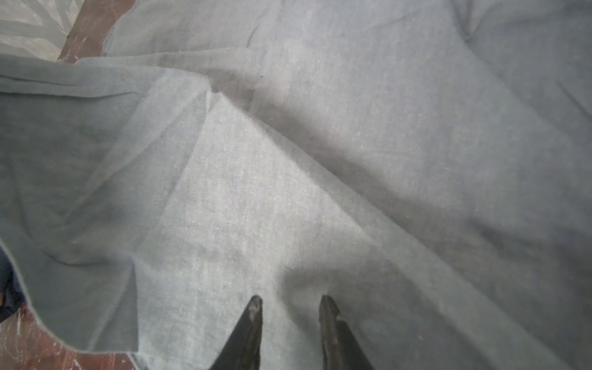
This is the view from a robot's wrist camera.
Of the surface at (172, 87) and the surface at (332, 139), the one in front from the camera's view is the surface at (332, 139).
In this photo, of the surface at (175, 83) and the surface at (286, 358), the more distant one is the surface at (175, 83).
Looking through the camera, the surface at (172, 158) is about 17cm away.
